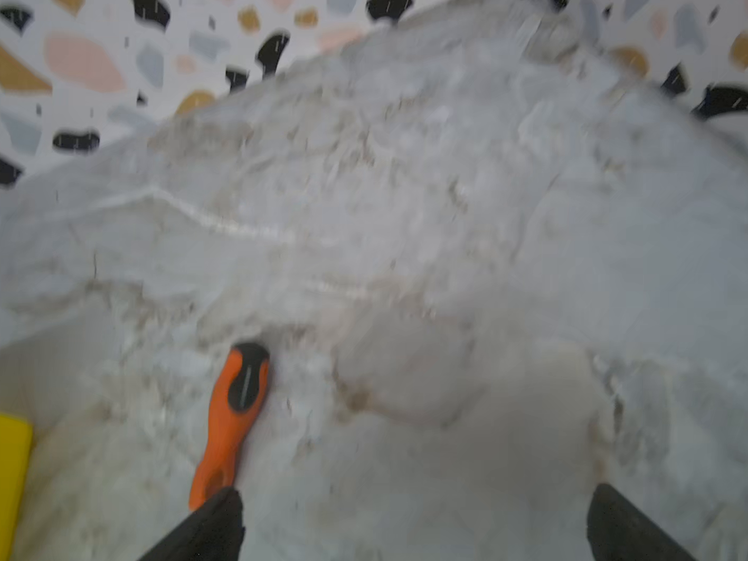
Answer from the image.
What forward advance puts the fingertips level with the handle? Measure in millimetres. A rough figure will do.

92

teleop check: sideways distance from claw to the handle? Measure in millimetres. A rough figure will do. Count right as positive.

-97

